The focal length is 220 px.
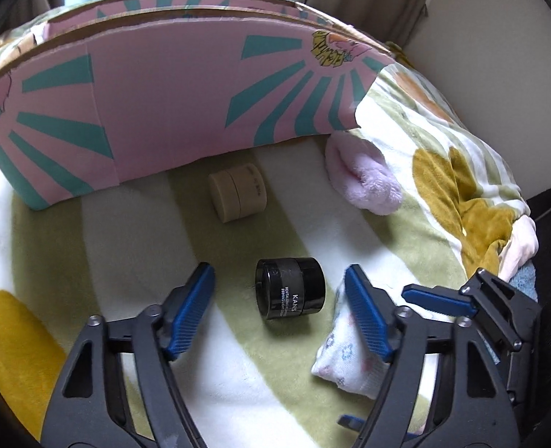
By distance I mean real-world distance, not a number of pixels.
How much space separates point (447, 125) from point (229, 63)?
50.3 centimetres

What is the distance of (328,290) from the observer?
0.142 m

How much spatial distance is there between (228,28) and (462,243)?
0.977 feet

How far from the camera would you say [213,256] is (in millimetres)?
132

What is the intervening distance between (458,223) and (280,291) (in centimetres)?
26.5

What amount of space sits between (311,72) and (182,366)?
0.198 meters

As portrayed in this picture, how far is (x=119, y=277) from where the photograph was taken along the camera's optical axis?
10.3cm

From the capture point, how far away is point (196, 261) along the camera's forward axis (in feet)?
0.415

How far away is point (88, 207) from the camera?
10.9cm

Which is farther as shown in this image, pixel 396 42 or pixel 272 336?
pixel 396 42

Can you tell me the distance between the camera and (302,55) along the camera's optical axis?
0.363 ft

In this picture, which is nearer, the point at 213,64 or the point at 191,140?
the point at 213,64

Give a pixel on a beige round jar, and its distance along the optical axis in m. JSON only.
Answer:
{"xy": [238, 195], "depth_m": 0.130}

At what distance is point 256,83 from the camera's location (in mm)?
116

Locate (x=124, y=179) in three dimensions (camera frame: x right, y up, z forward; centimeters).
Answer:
(-9.9, 2.7, 12.1)

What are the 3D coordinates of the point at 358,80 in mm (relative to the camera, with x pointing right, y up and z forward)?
(73, 125, 158)

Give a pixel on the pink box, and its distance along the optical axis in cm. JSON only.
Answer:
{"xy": [171, 107], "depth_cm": 10.0}

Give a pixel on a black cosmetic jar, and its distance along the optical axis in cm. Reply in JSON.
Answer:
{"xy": [290, 289], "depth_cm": 11.0}

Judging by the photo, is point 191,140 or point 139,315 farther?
point 191,140

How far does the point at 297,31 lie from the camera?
9.2 cm
